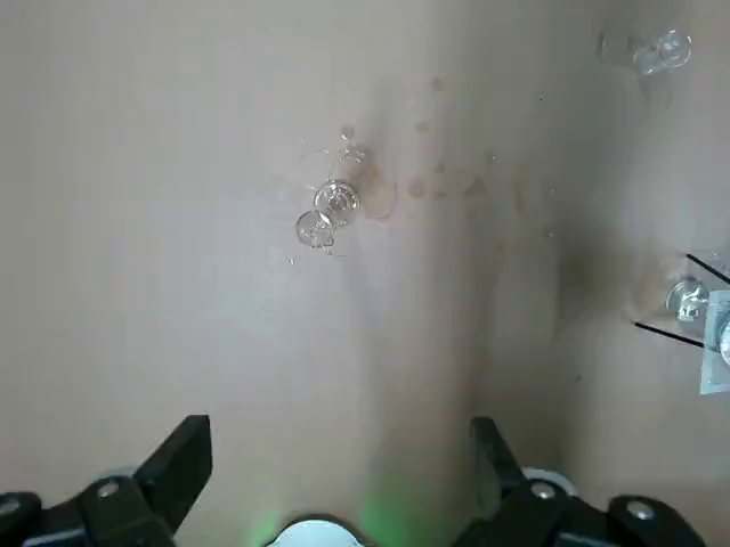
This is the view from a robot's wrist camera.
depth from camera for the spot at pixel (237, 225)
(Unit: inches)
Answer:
about 23.3 in
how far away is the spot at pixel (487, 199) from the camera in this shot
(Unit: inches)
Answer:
about 22.9 in
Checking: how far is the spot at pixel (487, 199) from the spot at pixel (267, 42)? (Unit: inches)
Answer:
about 13.3 in
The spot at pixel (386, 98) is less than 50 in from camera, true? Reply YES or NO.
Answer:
YES
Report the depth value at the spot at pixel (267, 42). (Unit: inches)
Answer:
about 21.1 in
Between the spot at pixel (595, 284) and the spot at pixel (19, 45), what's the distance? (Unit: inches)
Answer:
about 31.5 in
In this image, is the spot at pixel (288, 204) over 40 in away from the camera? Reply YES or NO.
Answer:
NO
